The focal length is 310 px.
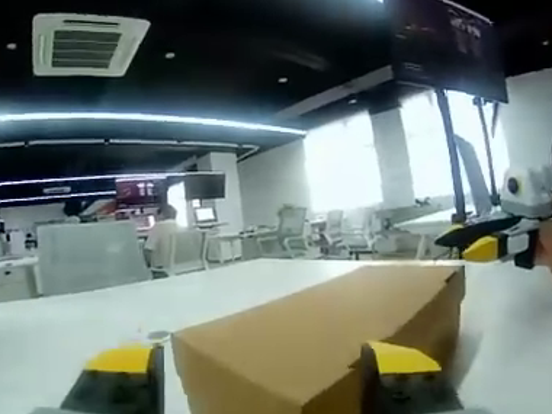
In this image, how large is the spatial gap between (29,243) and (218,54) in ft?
13.268

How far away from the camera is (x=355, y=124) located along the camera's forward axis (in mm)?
4852

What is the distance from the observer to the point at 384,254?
11.961 feet

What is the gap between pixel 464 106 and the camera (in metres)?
3.316

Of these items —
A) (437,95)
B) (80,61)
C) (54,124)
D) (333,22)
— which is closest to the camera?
(437,95)

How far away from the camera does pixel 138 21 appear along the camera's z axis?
6.039 feet

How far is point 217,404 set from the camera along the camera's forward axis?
0.188 metres

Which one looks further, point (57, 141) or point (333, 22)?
point (57, 141)

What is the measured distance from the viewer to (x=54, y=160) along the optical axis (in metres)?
4.521

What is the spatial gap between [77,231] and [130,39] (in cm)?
183.8

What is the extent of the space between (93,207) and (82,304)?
494.3cm

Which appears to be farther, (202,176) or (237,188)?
(237,188)

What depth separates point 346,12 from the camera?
2.509m

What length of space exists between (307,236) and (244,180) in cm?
244.5

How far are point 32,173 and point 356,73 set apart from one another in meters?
5.810

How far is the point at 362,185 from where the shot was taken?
4.783m

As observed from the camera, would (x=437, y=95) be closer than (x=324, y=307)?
No

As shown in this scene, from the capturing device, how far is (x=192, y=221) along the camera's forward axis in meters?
3.741

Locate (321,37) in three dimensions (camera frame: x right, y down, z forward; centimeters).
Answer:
(52.1, -184.2, 292.5)

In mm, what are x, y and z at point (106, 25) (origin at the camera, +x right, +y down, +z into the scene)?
(-1258, -1402, 1755)

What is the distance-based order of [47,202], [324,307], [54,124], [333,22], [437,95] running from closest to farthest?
[324,307] < [437,95] < [333,22] < [54,124] < [47,202]

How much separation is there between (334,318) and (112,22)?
2473mm

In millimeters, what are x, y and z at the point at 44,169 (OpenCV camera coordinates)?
(-4293, -740, 4453)
